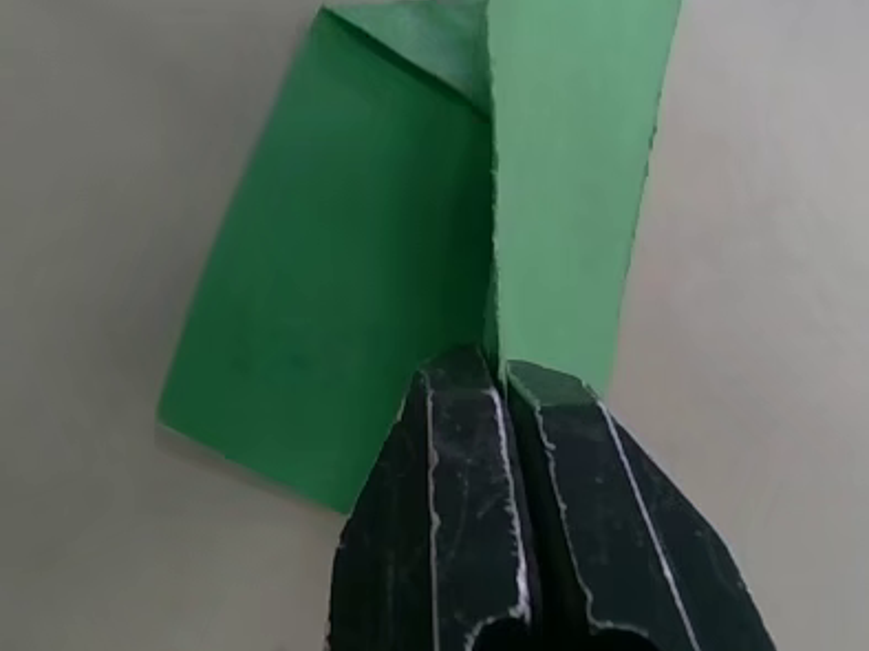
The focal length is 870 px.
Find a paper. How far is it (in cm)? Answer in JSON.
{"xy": [345, 272], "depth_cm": 13.0}
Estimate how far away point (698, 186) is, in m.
0.19
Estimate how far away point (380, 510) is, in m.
0.07
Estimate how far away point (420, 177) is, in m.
0.14
